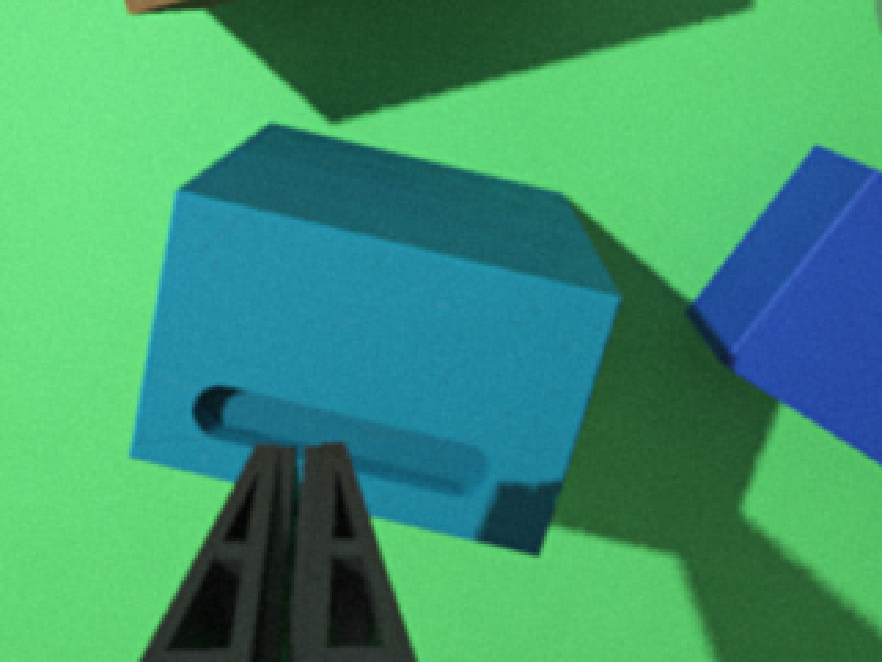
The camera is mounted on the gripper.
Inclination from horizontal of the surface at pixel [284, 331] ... 0 deg
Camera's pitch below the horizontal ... 70 deg
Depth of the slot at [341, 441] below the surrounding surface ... 0.6 centimetres
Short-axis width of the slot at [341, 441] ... 0.9 centimetres
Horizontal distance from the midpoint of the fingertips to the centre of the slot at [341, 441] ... 1.5 centimetres
